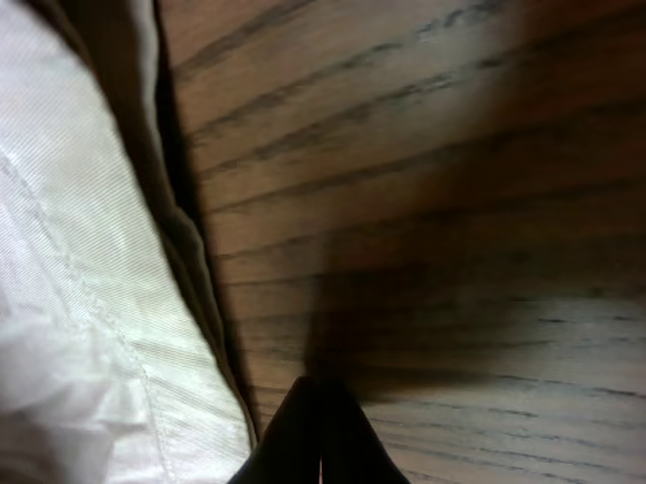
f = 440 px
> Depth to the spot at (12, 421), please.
16.9cm.
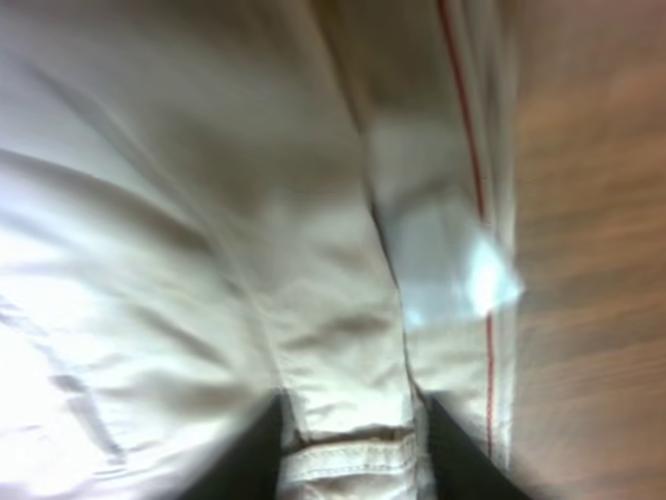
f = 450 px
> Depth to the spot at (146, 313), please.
15.6cm.
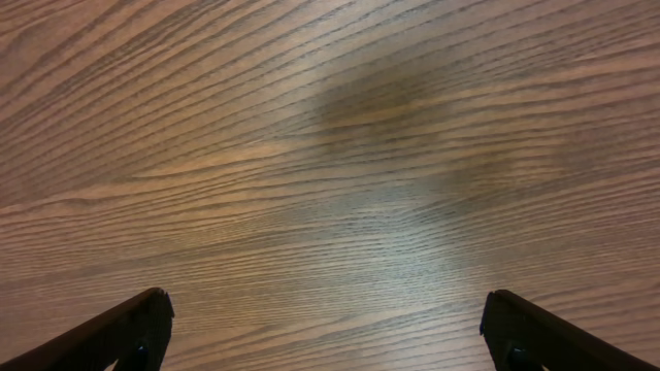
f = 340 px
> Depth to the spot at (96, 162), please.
26.8cm.
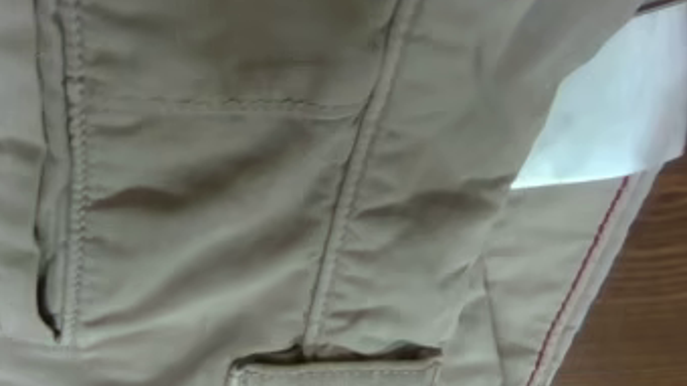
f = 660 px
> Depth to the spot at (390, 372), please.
17.4cm.
